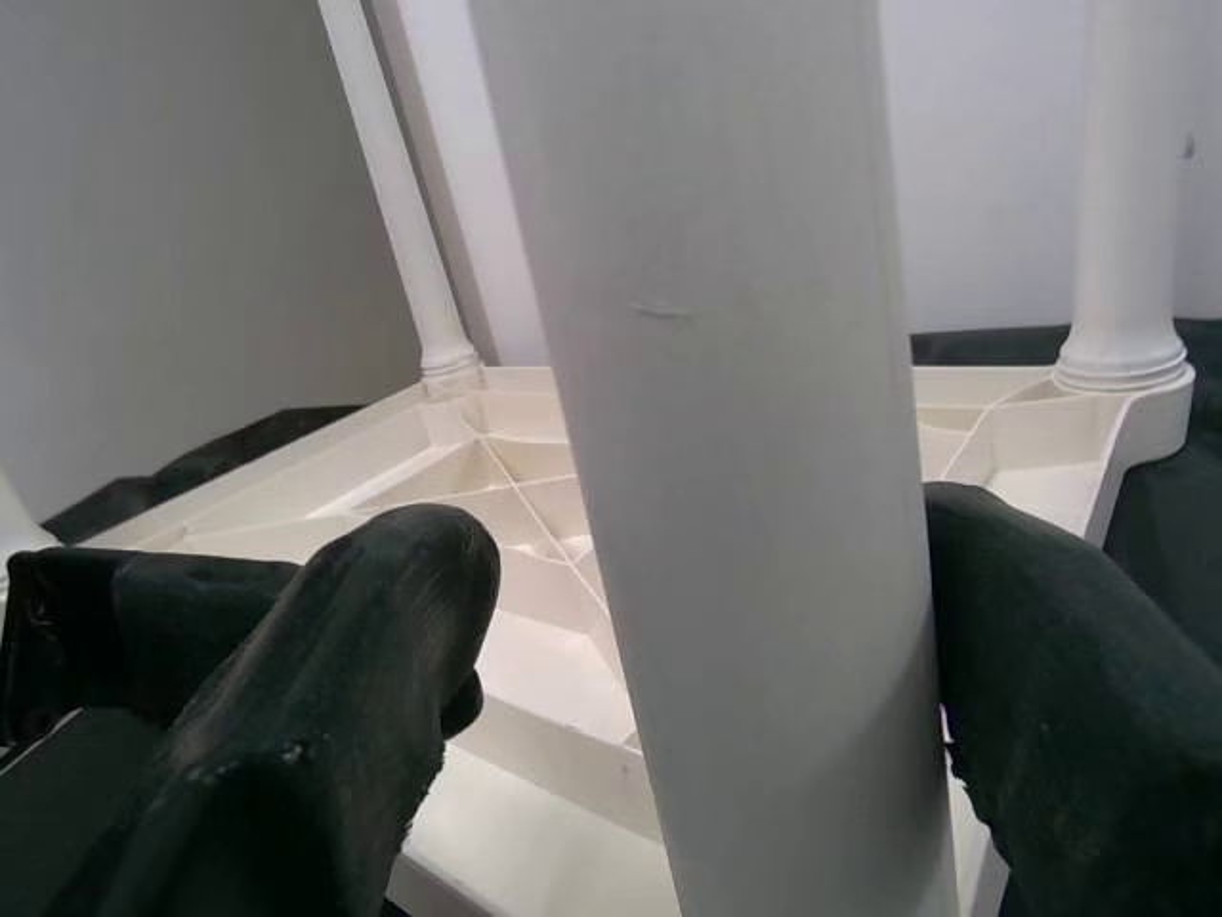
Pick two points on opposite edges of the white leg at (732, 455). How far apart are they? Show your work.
True size ≈ 3.3 cm
Edges: (580, 470), (915, 439)
Apparent size = sqrt((915 - 580)^2 + (470 - 439)^2) = 336 px
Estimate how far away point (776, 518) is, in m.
0.069
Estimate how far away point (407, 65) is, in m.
0.649
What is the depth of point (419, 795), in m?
0.072
